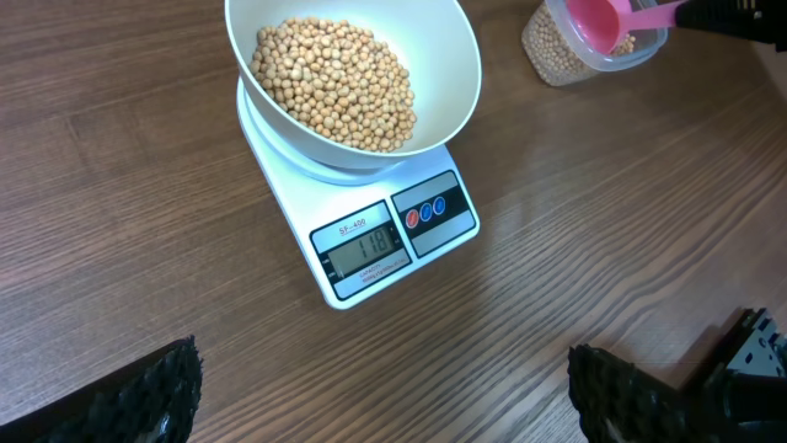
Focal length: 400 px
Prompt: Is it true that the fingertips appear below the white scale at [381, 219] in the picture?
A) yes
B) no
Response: A

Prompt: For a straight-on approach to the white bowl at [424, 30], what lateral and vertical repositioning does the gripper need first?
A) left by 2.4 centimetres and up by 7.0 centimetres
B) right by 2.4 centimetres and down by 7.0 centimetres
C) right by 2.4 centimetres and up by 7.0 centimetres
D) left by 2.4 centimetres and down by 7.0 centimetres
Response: C

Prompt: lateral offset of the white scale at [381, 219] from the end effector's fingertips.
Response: Left by 0.9 centimetres

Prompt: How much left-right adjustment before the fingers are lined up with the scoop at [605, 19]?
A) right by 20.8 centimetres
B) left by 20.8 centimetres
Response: A

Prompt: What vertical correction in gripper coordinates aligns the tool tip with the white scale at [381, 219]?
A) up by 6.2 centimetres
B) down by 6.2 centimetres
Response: B

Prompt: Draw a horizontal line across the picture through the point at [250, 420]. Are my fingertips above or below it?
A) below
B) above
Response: B

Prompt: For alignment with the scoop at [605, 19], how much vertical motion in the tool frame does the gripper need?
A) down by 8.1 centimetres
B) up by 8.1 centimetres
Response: B

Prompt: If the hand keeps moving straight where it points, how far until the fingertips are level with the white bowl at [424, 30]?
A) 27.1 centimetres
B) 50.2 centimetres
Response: A

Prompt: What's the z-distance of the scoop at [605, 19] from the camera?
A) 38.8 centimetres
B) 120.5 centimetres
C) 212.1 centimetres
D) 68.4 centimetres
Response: A

